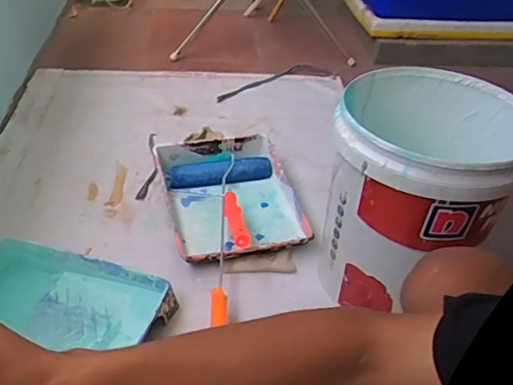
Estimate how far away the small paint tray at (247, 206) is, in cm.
111.1
